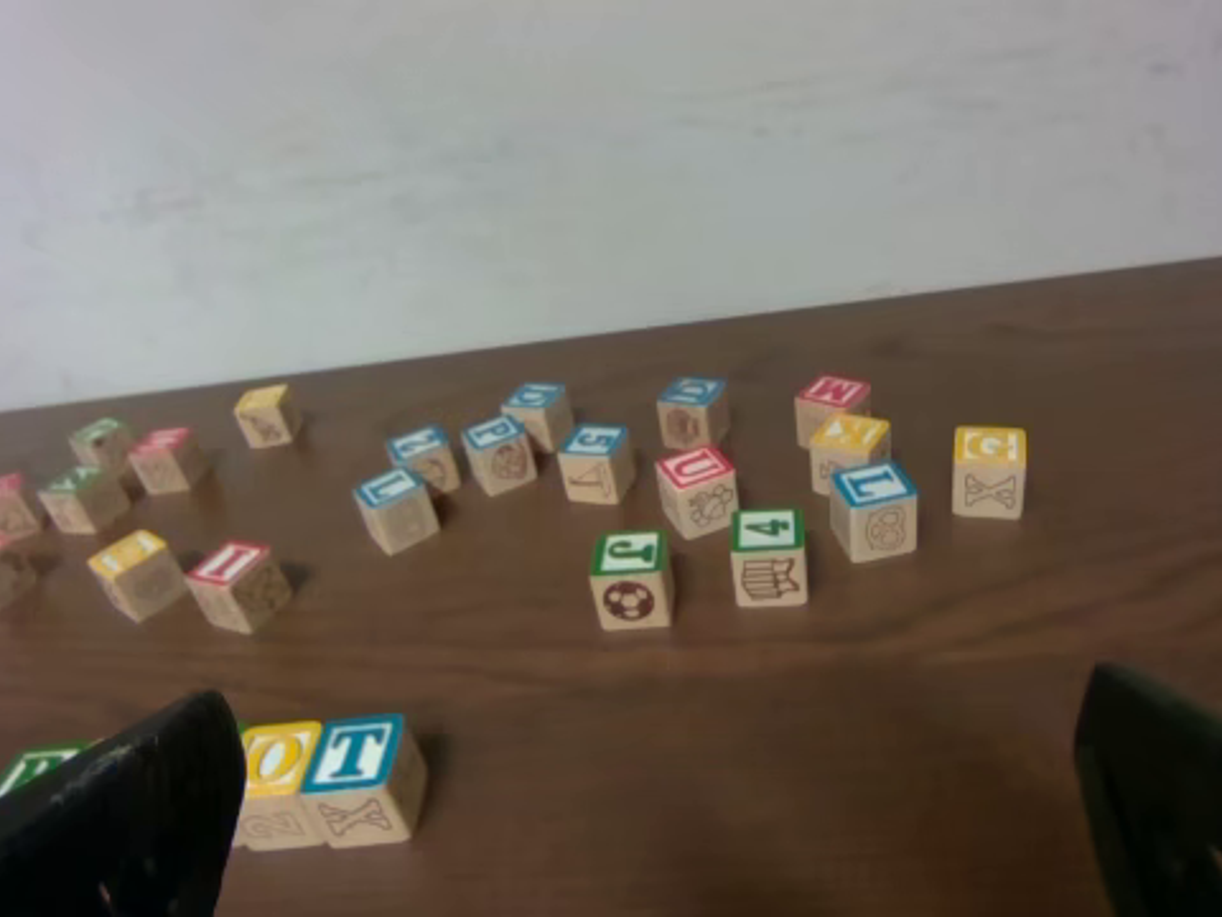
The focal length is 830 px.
If the box drawn around the wooden cube at (367,775) is expanded until it covers the block at (632,576) too, which vertical edge of the box stays where it was, the right or left one? Answer: left
A cursor meant for the wooden cube at (367,775) was placed on the block at (632,576) by mistake. Which direction, as seen in this photo, corrects it: right or left? Answer: left
